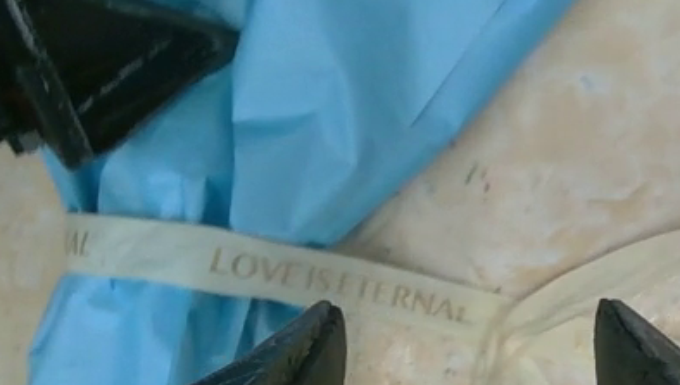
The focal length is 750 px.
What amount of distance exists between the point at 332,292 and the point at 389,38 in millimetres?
105

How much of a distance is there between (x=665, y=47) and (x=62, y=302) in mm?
272

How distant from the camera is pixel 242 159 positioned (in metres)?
0.301

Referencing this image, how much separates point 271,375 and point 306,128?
0.653ft

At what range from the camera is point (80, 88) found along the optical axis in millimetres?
282

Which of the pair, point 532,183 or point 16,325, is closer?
point 532,183

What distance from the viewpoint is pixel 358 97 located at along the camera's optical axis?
11.57 inches

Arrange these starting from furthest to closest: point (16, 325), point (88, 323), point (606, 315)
point (16, 325), point (88, 323), point (606, 315)

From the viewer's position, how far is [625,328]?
117 mm

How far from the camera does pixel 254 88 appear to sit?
0.983 feet

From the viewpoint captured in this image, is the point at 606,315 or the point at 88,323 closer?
the point at 606,315

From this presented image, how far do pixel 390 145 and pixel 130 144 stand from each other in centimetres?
10.5

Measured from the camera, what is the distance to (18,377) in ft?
1.224

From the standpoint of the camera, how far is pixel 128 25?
28.1 centimetres

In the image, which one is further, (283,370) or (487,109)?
(487,109)

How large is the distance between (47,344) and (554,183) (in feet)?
0.715

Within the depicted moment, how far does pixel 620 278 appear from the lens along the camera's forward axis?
0.305 meters

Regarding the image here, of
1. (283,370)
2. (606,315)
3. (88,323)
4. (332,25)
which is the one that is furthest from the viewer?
(88,323)

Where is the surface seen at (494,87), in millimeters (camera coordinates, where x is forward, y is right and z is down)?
(305, 64, -44)

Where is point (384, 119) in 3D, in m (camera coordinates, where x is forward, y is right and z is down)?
(0.297, 0.018, -0.028)

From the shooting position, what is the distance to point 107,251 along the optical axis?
309 millimetres

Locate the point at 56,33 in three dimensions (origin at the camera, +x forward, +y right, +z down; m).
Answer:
(0.264, -0.089, -0.051)

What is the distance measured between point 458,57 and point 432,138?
34mm
